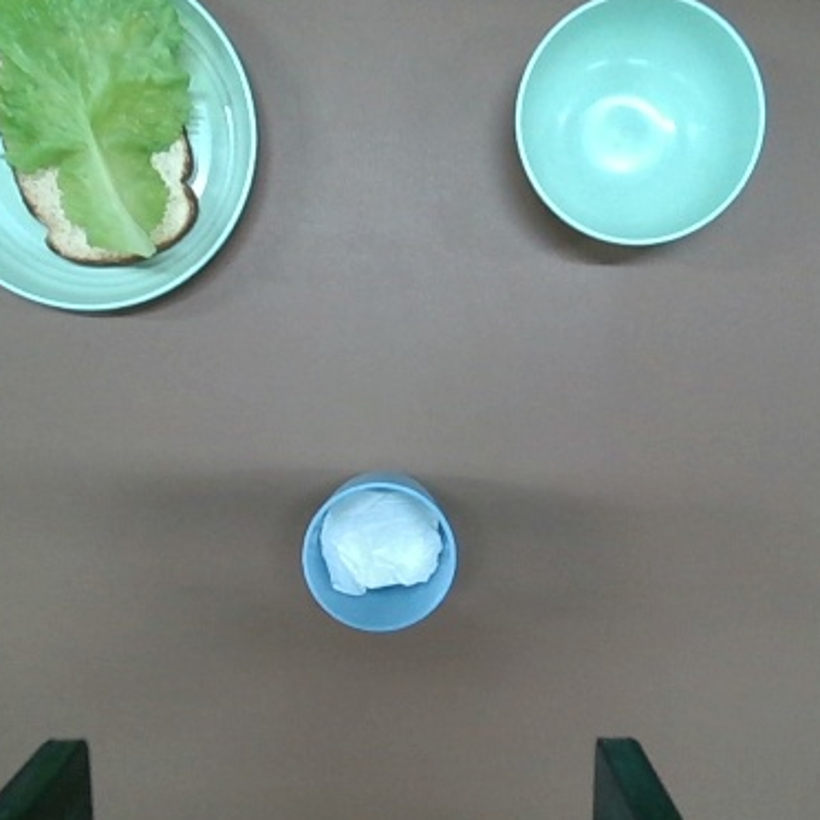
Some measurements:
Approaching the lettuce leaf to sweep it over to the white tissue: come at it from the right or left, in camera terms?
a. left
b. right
a

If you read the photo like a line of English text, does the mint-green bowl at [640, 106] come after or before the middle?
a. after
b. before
a

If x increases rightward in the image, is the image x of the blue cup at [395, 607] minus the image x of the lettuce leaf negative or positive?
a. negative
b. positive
b

